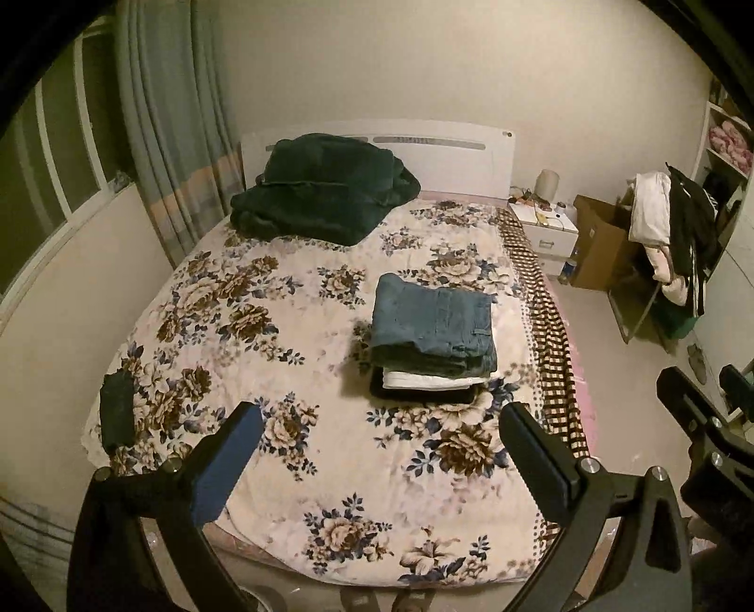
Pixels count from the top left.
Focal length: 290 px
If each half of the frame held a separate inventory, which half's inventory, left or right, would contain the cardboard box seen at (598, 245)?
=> Right
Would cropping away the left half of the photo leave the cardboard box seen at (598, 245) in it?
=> Yes
